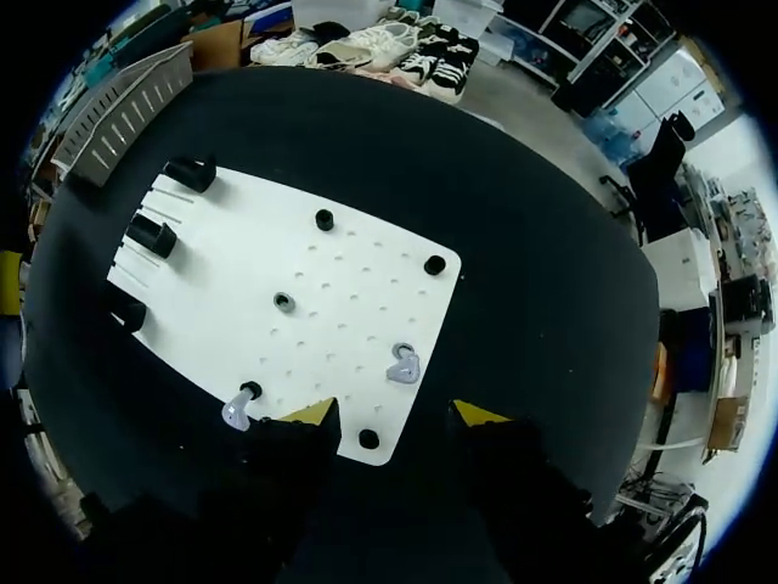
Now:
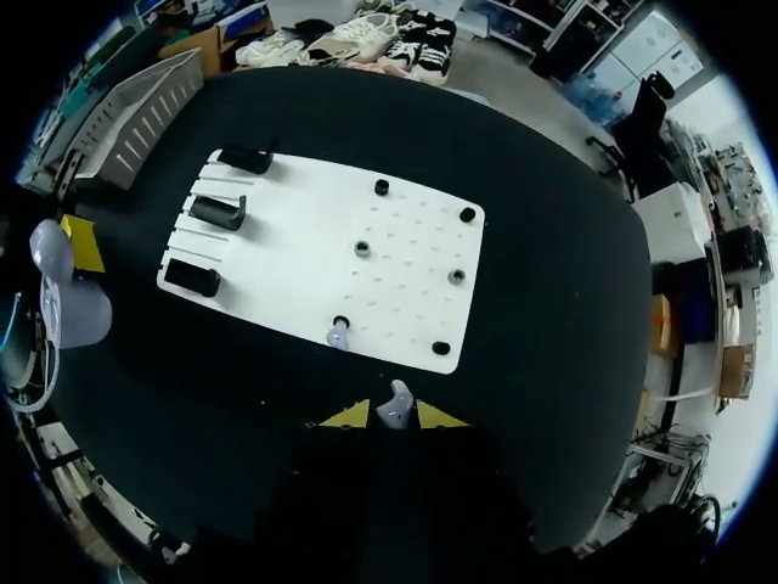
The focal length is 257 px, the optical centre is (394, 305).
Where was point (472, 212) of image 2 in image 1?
[441, 261]
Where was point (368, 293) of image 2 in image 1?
[288, 359]
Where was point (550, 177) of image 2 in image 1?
[557, 219]
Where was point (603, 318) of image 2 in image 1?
[596, 397]
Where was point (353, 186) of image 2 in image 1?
[293, 216]
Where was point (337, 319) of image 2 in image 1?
[244, 385]
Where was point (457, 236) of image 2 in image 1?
[417, 293]
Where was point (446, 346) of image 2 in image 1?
[376, 438]
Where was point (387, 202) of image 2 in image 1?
[330, 240]
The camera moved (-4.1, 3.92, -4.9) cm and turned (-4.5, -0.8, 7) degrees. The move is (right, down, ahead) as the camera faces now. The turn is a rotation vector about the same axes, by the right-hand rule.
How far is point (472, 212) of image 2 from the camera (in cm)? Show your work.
Match in image 1: (441, 261)
Lens distortion: too large to triangulate
Depth ≈ 21.2 cm
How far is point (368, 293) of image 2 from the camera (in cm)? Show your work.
Match in image 1: (288, 359)
Lens distortion: too large to triangulate
Depth ≈ 20.3 cm
